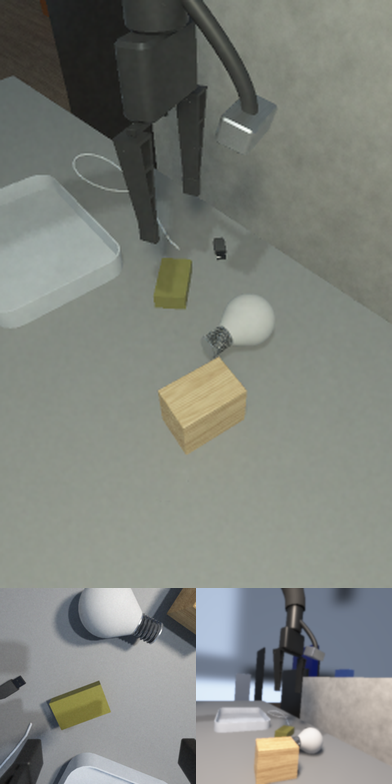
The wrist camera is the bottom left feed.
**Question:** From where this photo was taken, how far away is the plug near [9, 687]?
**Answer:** 0.225 meters

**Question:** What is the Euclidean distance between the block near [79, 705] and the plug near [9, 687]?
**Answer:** 0.090 meters

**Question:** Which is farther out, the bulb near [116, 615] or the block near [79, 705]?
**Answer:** the block

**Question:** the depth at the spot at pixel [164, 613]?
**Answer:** 0.226 meters

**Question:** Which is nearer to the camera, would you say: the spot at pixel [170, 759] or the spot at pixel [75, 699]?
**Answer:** the spot at pixel [75, 699]

